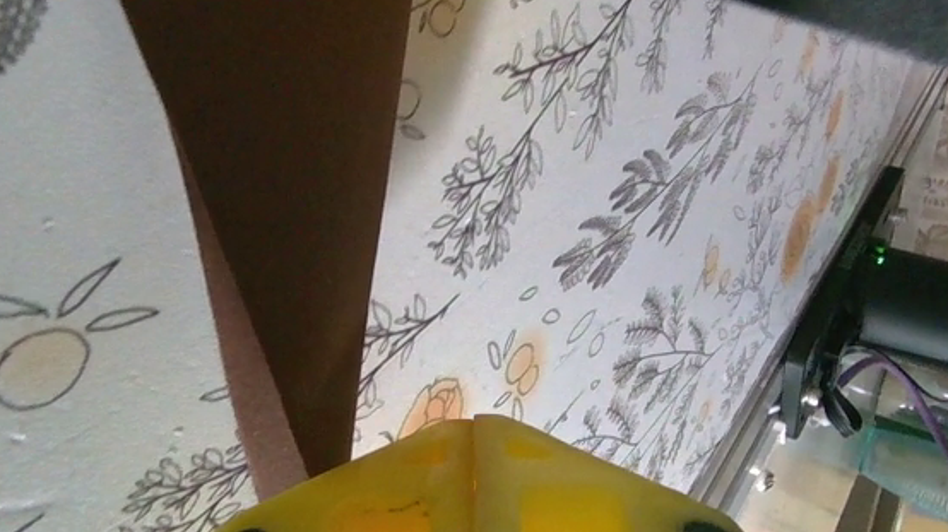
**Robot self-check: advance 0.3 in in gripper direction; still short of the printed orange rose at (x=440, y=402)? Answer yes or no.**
Yes.

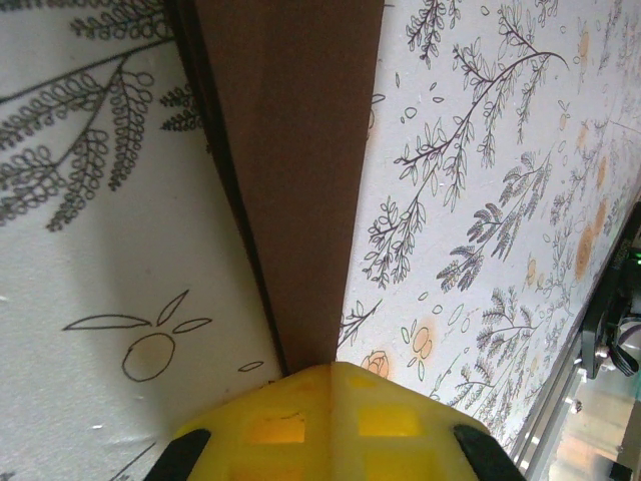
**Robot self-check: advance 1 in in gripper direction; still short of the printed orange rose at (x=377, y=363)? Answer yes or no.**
No.

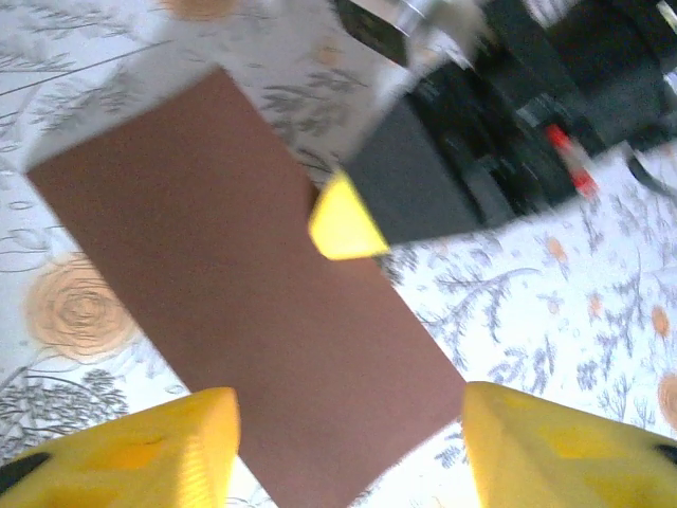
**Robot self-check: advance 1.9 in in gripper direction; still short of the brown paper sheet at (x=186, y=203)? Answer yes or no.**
Yes.

